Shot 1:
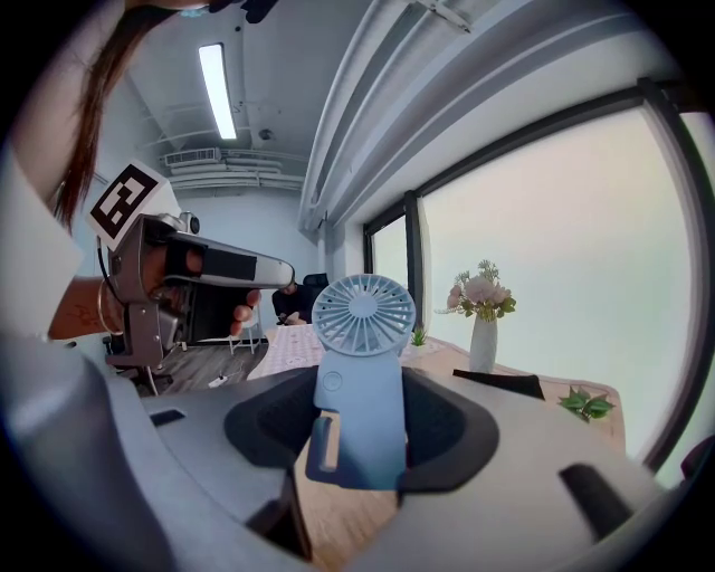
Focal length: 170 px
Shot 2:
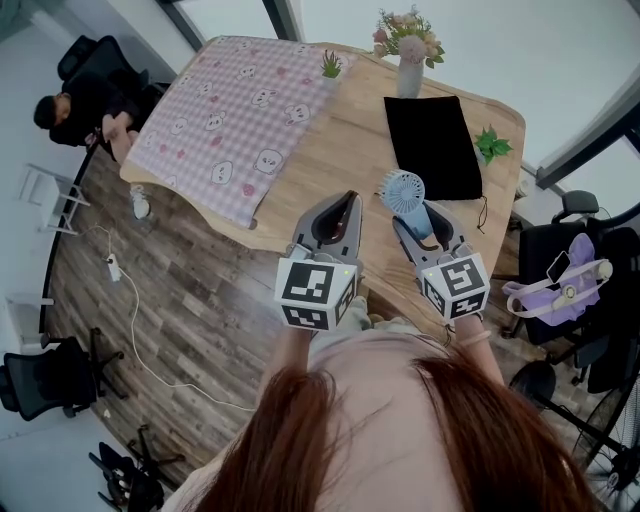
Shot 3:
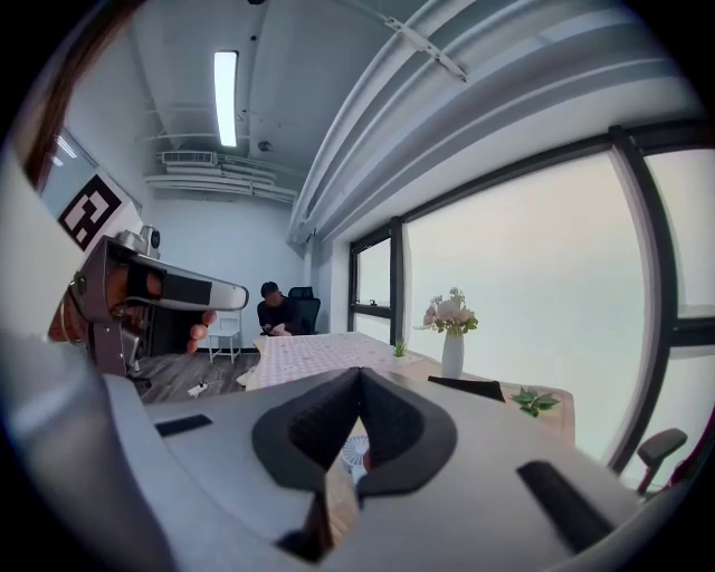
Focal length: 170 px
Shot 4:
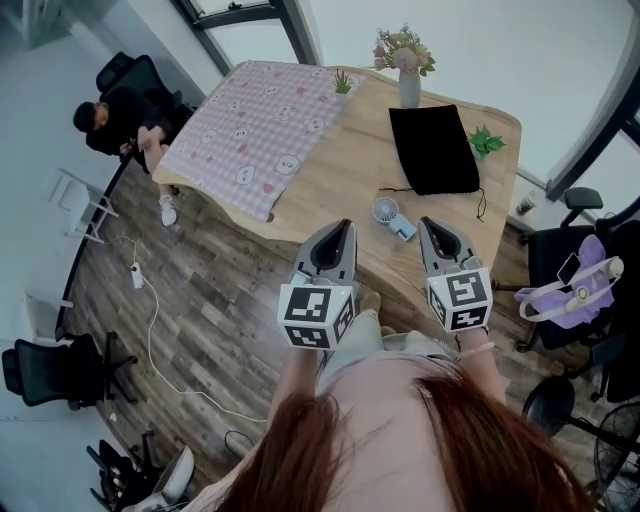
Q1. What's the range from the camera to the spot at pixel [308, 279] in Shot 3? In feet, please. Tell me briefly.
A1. Somewhere near 8.9 ft.

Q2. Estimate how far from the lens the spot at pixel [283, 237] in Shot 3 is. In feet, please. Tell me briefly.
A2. 9.4 ft from the camera.

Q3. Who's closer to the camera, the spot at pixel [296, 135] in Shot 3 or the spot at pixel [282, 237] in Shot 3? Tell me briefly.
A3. It's the spot at pixel [296, 135] in Shot 3.

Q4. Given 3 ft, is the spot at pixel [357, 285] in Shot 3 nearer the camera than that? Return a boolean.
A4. False

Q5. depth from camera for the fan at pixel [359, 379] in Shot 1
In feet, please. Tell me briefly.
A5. 0.3 ft.

